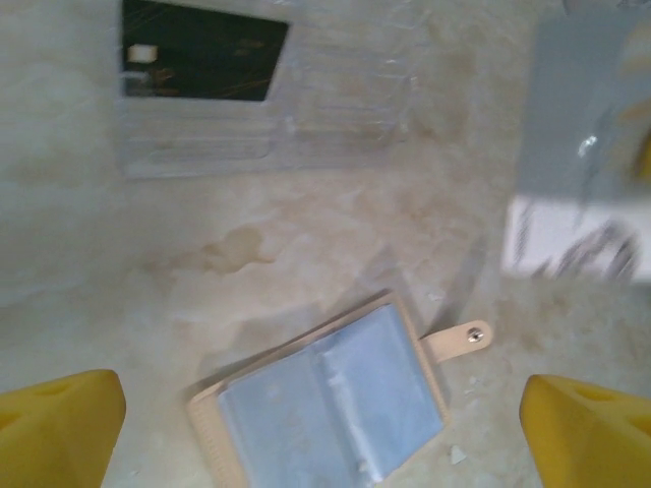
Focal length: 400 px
| estimated depth of pixel (251, 32) | 21 cm |
| farthest of the tray at pixel (326, 112) and the card holder at pixel (336, 407) | The tray |
| pixel (138, 47) depth estimate | 19 cm |
| pixel (308, 44) camera range | 32 cm |
| closest to lens, pixel (548, 322) or pixel (272, 303) | Pixel (272, 303) |
| front-most of pixel (148, 468), pixel (252, 268) | Pixel (148, 468) |
| the card holder at pixel (336, 407) to the tray at pixel (326, 112) straight line | 21 cm |
